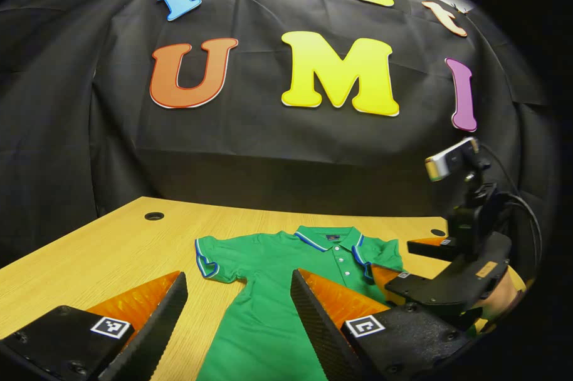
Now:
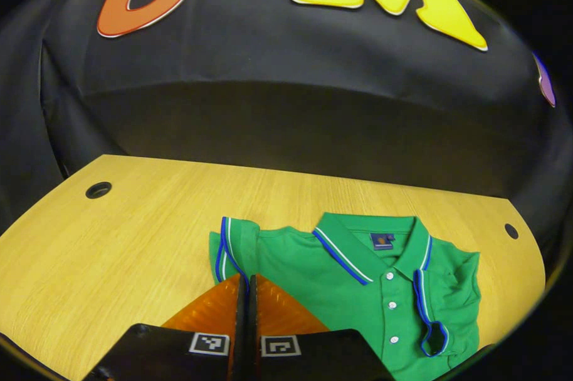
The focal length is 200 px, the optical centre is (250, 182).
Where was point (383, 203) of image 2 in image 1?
[335, 222]
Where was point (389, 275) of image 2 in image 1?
[336, 248]
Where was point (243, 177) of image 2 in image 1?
[251, 213]
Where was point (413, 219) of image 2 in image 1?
[351, 228]
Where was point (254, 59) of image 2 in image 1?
[260, 147]
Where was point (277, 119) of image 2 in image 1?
[271, 179]
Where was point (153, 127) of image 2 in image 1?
[195, 180]
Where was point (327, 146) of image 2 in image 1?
[298, 193]
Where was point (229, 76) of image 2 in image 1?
[247, 155]
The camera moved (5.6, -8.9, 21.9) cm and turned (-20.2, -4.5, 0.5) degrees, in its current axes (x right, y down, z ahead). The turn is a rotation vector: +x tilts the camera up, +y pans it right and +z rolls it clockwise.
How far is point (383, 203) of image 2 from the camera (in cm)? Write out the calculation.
Same point in image 1: (335, 222)
Lens distortion: too large to triangulate
Estimated depth ~ 26.1 cm
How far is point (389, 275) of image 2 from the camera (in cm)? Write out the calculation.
Same point in image 1: (336, 248)
Lens distortion: too large to triangulate
Estimated depth ~ 15.1 cm
